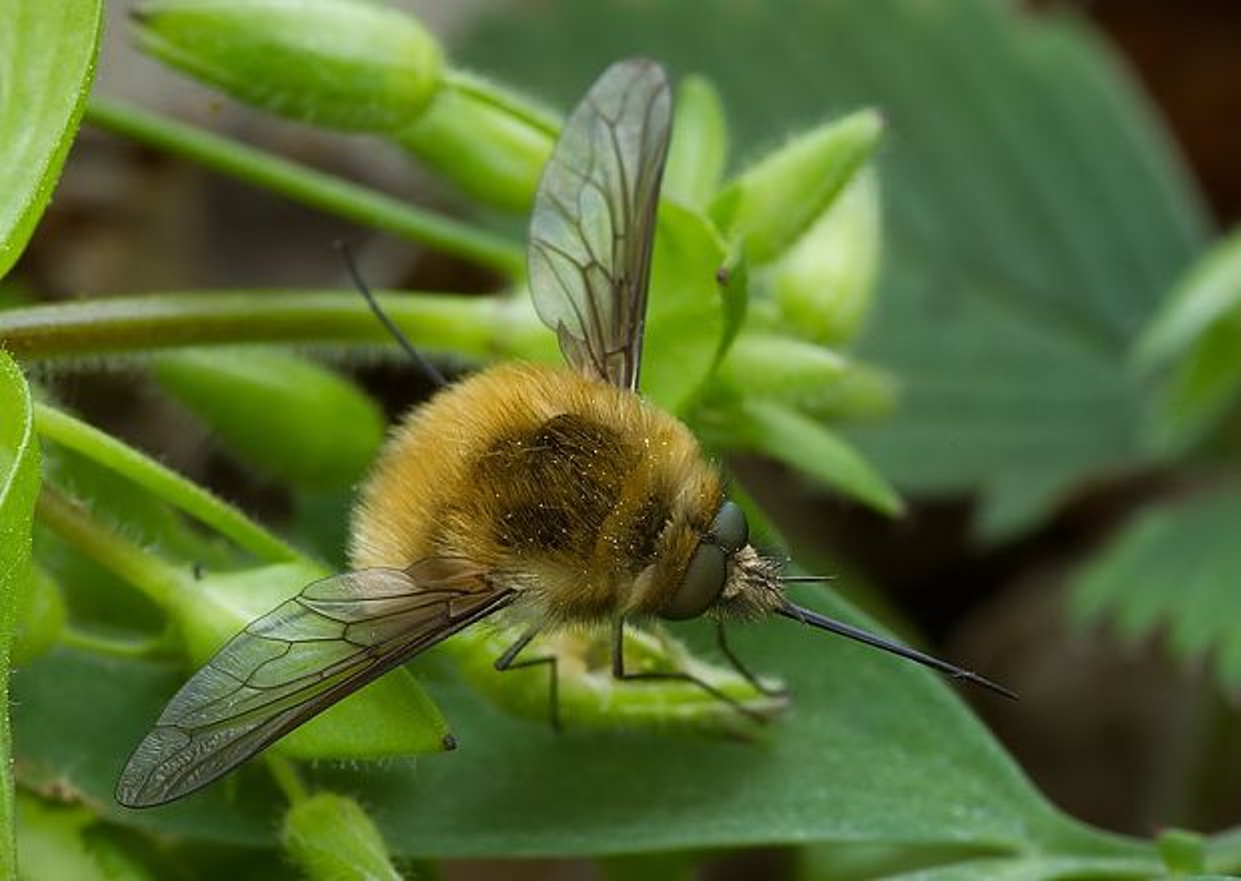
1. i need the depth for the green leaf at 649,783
7.8cm
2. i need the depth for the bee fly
7.0cm
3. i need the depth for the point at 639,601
7.2cm
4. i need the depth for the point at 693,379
7.7cm
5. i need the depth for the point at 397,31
8.2cm
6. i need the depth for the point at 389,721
7.1cm
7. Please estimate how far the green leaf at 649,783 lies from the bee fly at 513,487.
1.1cm
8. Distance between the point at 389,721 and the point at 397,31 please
2.1cm
